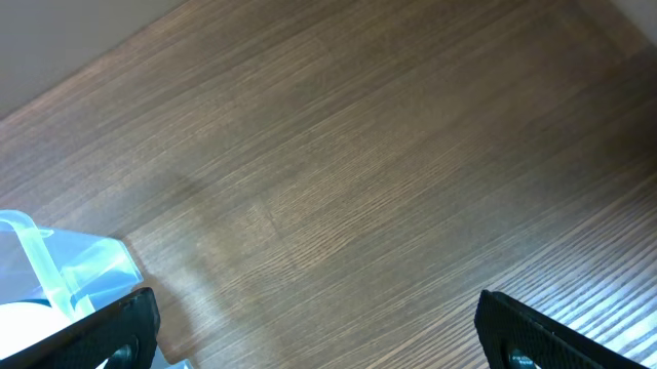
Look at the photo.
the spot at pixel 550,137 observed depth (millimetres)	381
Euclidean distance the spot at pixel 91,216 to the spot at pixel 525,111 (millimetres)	539
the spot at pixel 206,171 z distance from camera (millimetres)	407
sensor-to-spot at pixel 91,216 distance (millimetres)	408
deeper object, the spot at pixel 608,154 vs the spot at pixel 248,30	spot at pixel 248,30
